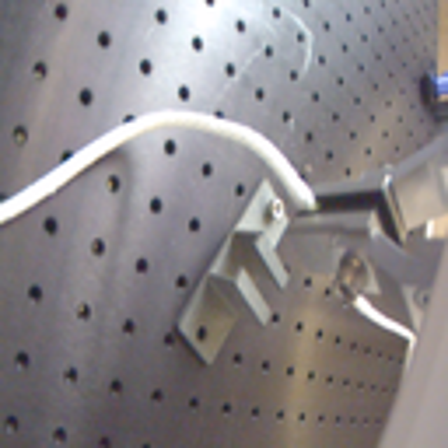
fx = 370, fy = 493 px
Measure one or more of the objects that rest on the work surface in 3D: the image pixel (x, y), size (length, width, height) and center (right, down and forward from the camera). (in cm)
- metal bracket: [229, 288]; [8.7, 3.1, 3.0]; [1.4, 2.1, 20.6] cm

